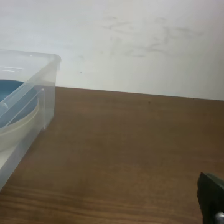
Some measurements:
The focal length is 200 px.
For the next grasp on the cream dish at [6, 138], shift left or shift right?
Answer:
left
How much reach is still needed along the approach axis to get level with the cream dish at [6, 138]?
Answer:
0.178m
